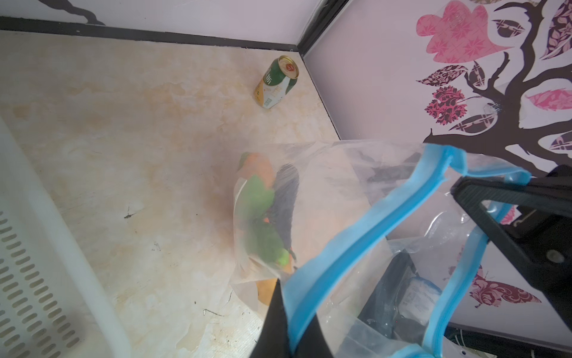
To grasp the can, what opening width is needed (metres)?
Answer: 0.065 m.
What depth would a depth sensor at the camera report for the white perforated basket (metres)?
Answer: 0.233 m.
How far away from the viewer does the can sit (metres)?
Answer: 0.430 m.
